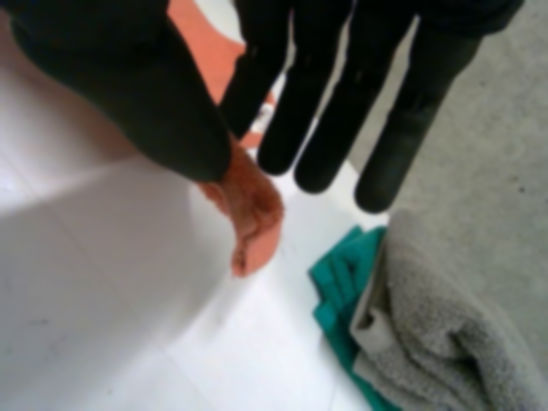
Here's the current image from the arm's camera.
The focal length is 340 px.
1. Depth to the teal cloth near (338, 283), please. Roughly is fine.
28 centimeters
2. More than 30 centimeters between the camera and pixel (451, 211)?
Yes
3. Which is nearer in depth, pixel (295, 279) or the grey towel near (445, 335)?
The grey towel near (445, 335)
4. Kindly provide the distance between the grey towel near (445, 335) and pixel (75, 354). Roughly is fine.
19 centimeters
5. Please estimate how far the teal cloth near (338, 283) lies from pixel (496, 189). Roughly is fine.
46 centimeters
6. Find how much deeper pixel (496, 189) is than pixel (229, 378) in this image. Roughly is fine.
39 centimeters
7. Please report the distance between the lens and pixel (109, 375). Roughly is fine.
14 centimeters
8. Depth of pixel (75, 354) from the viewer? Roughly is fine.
14 centimeters
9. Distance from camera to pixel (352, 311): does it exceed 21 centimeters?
Yes
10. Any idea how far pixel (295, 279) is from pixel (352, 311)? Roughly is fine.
5 centimeters
